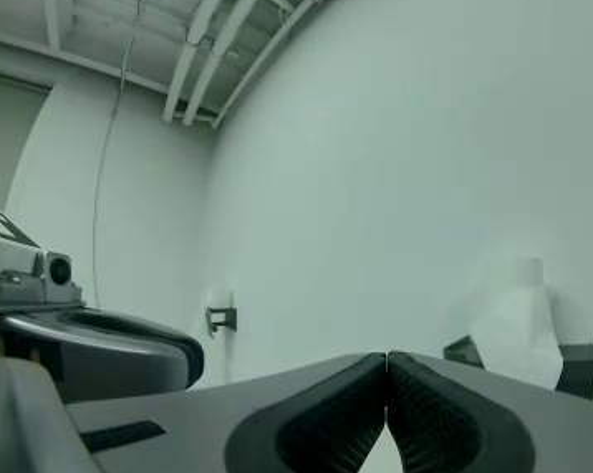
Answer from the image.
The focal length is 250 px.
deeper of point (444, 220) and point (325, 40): Point (325, 40)
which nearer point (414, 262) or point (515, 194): Point (515, 194)
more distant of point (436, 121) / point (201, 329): Point (201, 329)
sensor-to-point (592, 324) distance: 5.7 in
